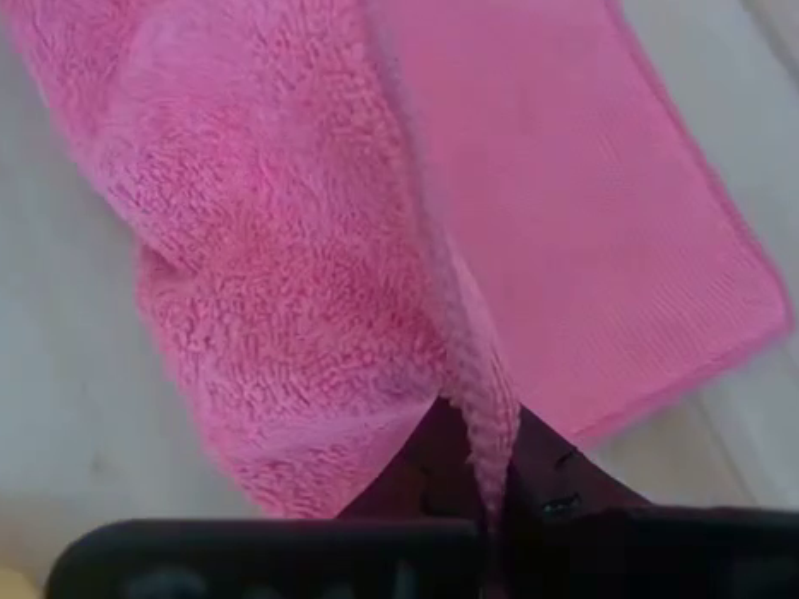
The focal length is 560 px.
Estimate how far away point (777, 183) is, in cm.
17.3
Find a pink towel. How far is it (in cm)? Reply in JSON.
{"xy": [471, 93], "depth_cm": 17.6}
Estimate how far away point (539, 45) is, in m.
0.18
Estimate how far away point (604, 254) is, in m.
0.17
